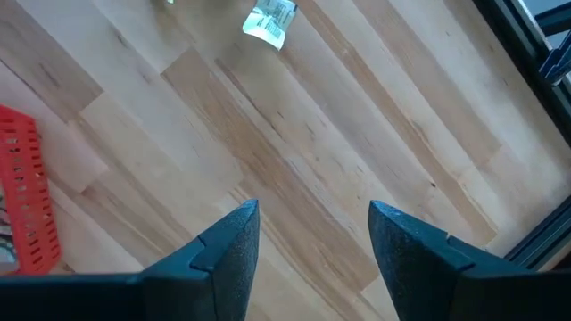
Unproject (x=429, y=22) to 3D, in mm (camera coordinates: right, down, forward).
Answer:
(137, -137, 283)

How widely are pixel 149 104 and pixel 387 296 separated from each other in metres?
0.305

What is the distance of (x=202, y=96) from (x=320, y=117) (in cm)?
11.1

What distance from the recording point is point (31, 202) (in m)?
0.223

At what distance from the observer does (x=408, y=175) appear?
29.8 centimetres

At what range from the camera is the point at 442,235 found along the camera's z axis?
76 mm

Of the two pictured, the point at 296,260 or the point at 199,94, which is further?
the point at 296,260

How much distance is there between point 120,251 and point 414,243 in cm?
27.7

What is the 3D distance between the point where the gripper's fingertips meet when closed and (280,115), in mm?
177

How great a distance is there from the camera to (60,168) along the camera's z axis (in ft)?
0.828

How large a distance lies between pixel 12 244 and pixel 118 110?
0.437 ft

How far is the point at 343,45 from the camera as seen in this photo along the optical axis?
0.274 m

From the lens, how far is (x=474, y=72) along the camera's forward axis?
295 millimetres

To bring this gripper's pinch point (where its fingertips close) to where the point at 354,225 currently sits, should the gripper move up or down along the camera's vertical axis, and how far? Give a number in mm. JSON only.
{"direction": "down", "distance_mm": 46}

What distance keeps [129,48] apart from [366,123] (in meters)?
0.225

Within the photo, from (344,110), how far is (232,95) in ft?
0.352

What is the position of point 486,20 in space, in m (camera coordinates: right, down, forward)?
(0.198, -0.142, 0.289)

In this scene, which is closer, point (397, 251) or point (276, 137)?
point (397, 251)

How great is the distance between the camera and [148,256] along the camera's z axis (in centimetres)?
27.1

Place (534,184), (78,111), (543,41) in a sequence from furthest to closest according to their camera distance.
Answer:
1. (534,184)
2. (543,41)
3. (78,111)

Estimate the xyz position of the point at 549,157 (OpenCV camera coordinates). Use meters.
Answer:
(0.287, -0.005, 0.318)

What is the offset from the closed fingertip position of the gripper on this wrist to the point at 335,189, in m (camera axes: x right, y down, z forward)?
(0.035, 0.009, 0.180)

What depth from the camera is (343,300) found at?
0.303 metres

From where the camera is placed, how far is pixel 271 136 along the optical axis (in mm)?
275

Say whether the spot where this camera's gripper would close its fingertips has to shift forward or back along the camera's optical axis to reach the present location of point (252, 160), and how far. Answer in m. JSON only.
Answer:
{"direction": "forward", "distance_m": 0.166}

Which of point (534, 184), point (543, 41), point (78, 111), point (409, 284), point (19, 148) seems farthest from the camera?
point (534, 184)

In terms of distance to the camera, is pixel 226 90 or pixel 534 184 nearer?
pixel 226 90
